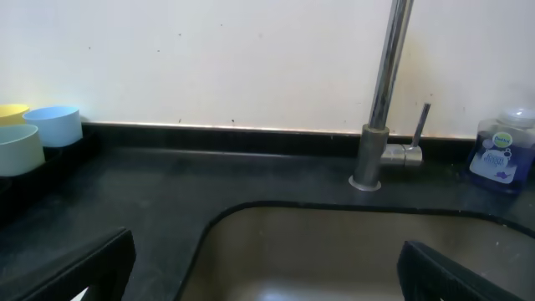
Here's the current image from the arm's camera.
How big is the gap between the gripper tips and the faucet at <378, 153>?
33.9 centimeters
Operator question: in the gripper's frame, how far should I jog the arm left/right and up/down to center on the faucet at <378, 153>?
15.6 centimeters to the right, then 11.1 centimeters down
